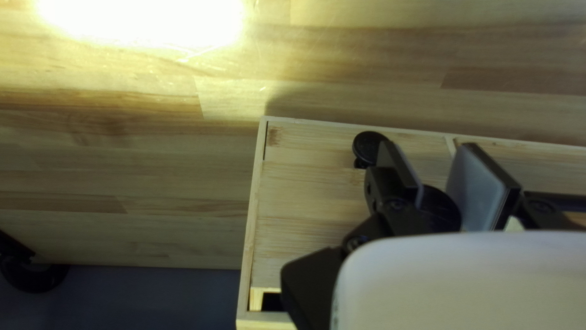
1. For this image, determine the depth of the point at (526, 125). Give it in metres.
Approx. 0.296 metres.
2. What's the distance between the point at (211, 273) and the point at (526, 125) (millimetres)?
Approx. 526 millimetres.
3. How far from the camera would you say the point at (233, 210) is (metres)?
Approx. 0.428 metres.
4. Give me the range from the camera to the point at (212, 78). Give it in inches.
Approx. 10.1 inches.
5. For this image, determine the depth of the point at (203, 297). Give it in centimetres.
Approx. 56.8 centimetres.
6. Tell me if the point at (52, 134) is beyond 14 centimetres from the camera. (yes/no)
Yes.
